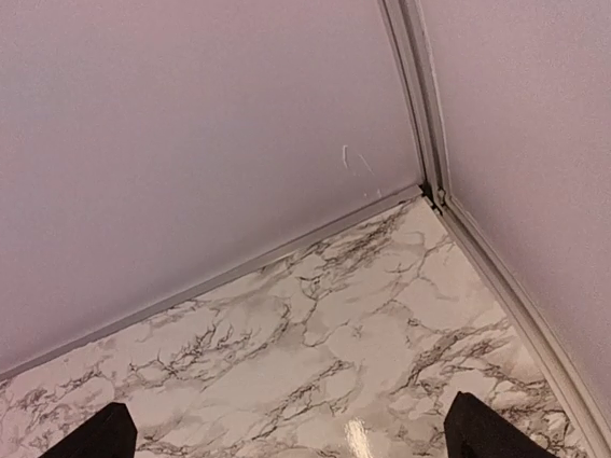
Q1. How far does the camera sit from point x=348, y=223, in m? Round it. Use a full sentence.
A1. Relative to the camera, point x=348, y=223 sits at a depth of 0.51 m.

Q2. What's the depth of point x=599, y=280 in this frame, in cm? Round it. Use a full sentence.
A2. The estimated depth of point x=599, y=280 from the camera is 22 cm.

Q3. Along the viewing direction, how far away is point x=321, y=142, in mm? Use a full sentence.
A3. From the viewpoint of this photo, point x=321, y=142 is 444 mm away.

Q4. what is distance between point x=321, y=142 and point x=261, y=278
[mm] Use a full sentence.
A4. Measured point to point, point x=321, y=142 and point x=261, y=278 are 195 mm apart.

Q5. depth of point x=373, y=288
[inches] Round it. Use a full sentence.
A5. The depth of point x=373, y=288 is 17 in.

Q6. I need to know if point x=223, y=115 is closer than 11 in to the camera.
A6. Nope.

